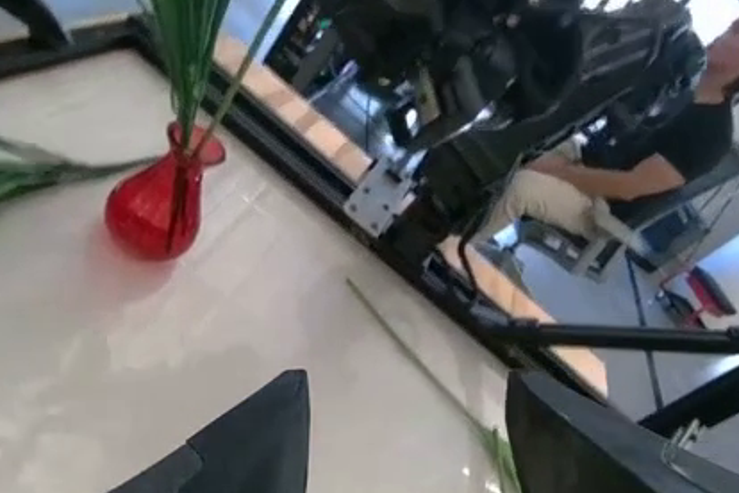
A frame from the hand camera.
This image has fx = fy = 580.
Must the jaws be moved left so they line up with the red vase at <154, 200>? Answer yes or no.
Yes.

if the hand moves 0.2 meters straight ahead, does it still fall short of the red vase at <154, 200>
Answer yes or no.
Yes.

